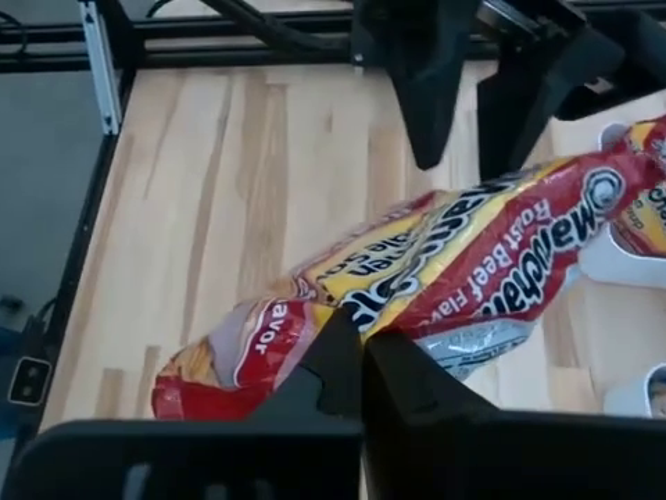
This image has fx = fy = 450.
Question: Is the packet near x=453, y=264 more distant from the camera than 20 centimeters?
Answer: no

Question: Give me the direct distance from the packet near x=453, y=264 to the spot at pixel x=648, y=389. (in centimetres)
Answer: roughly 34.9 centimeters

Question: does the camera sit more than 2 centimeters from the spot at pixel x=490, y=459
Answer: yes

